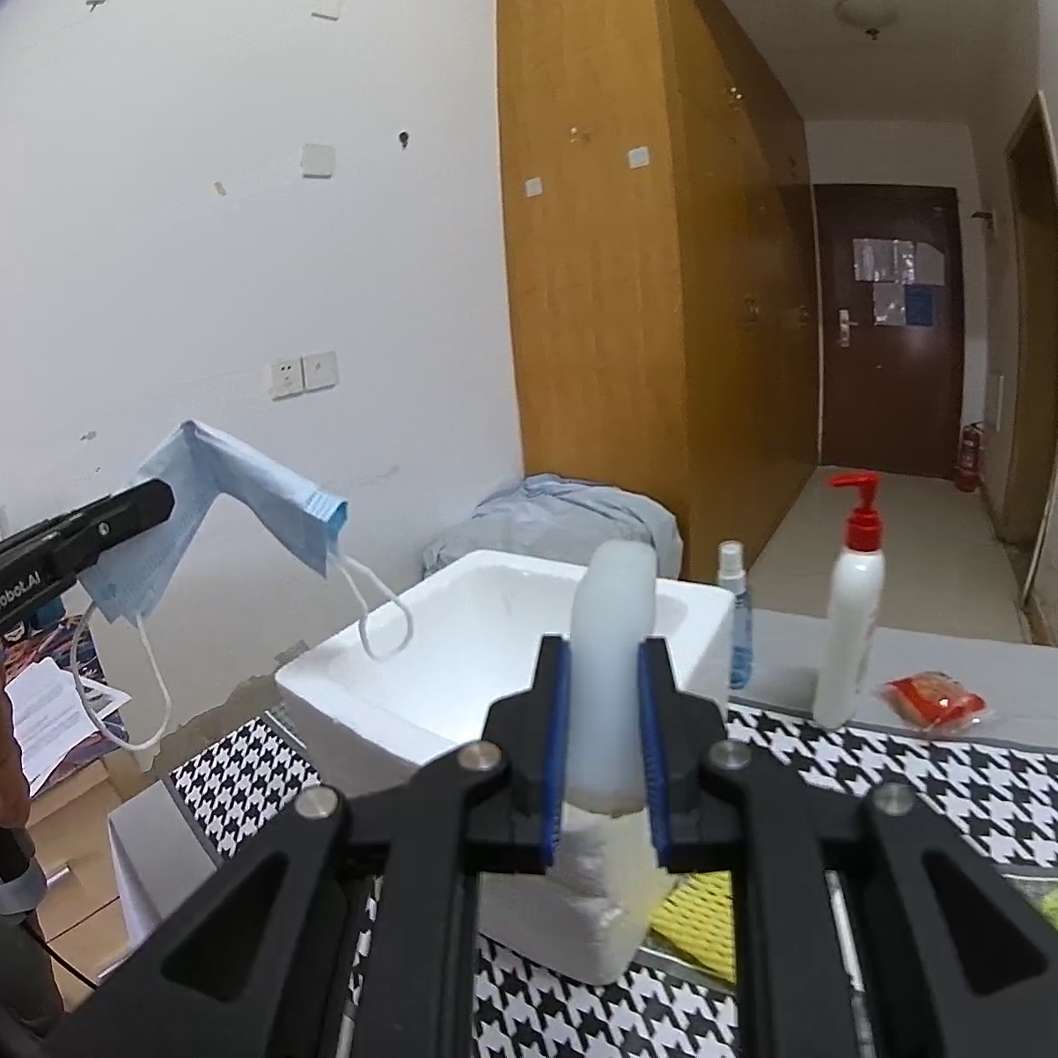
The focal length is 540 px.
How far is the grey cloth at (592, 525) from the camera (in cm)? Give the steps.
True span ≈ 62.6 cm
Edges: (460, 524), (677, 526)
Span in the image = sqrt((677 - 460)^2 + (526 - 524)^2) = 217 px
Depth = focal length * true span / span in the image = 540 * 62.6 / 217 = 155.8 cm
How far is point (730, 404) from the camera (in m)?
1.80
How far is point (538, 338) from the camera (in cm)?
162.1
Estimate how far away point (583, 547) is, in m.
1.35
